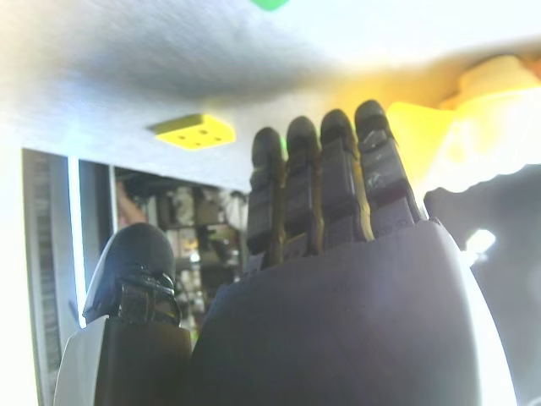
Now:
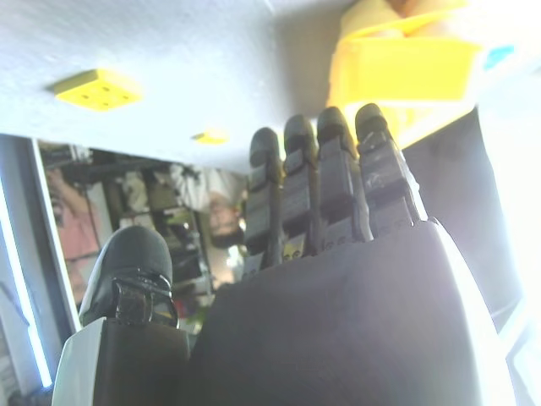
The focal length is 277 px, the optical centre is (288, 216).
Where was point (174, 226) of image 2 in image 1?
[215, 241]
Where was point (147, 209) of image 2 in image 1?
[192, 223]
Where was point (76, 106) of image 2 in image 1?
[169, 143]
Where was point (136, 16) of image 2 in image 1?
[257, 71]
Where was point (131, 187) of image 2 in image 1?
[180, 201]
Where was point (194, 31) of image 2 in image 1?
[306, 85]
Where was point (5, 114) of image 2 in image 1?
[103, 147]
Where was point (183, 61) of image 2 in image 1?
[283, 110]
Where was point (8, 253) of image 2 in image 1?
[75, 266]
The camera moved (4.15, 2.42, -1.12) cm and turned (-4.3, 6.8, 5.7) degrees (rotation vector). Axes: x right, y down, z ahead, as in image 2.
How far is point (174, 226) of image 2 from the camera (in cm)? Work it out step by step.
Match in image 1: (215, 241)
Lens distortion: small
Corrected for the turn = (215, 241) rotated by (4.3, -6.8, -5.7) degrees = (181, 230)
Parallax in x = 181 − 174 = 7 px, too small to triangulate
Estimated depth ≈ 143.2 cm
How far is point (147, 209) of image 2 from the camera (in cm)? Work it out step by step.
Match in image 1: (192, 223)
Lens distortion: small
Corrected for the turn = (192, 223) rotated by (4.3, -6.8, -5.7) degrees = (154, 214)
Parallax in x = 154 − 147 = 7 px, too small to triangulate
Estimated depth ≈ 142.7 cm
